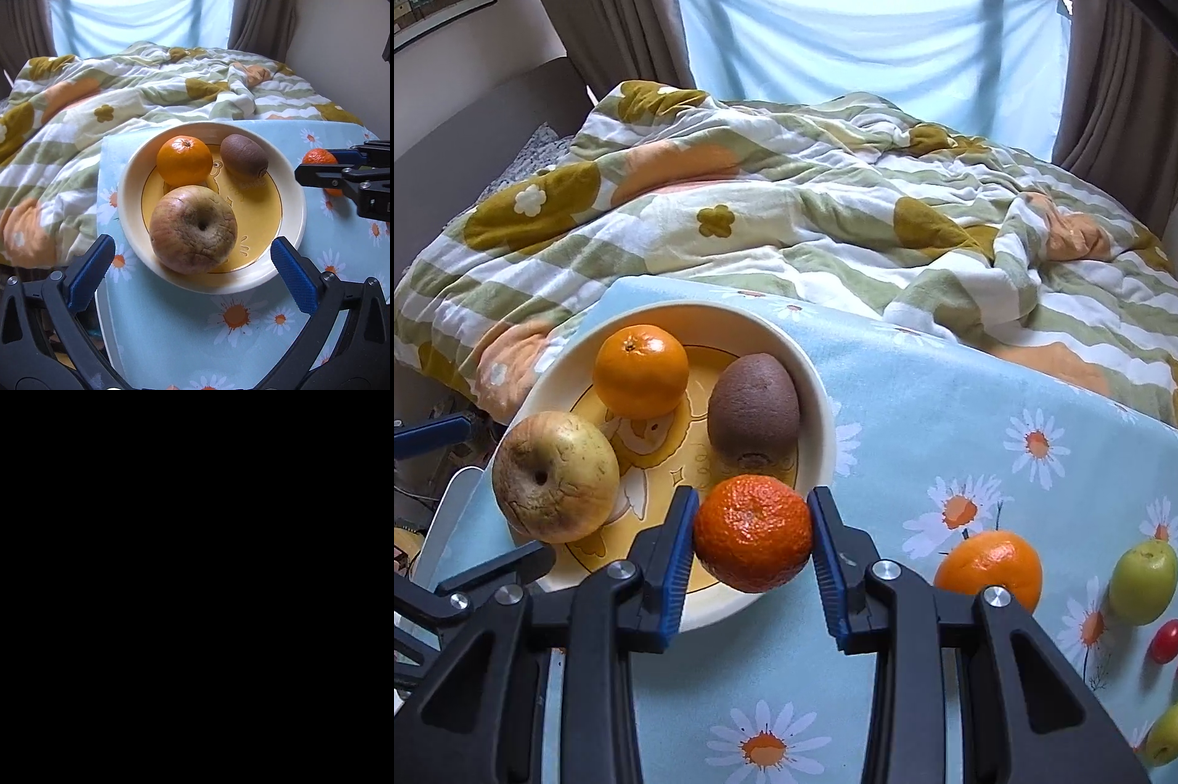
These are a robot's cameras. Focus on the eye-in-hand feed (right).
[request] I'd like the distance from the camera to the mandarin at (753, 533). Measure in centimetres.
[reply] 9.9
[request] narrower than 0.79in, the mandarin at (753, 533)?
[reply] no
